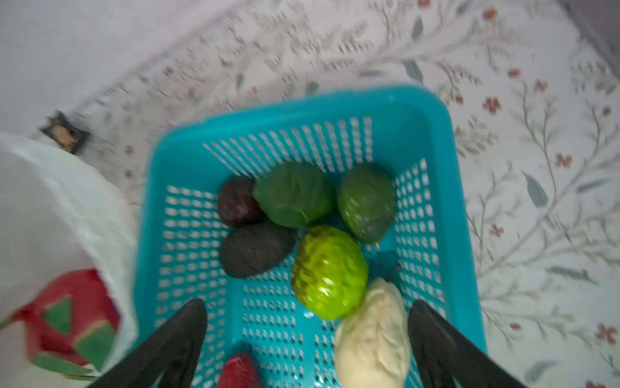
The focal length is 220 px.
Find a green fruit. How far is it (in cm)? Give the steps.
Location: (330, 267)
Opposite edges: (295, 261), (365, 286)
Size in the image = sqrt((365 - 295)**2 + (286 - 261)**2) = 74 px
Actual size ~ 6.5 cm
Distance from the camera = focal length * actual size / size in the image = 220 * 6.5 / 74 = 19.3 cm
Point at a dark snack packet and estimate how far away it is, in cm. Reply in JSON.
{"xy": [69, 136], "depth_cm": 40.5}
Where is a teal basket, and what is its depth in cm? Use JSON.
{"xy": [388, 125], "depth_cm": 17.9}
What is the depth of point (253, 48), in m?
0.334
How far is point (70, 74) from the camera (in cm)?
42.2
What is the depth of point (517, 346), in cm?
19.4
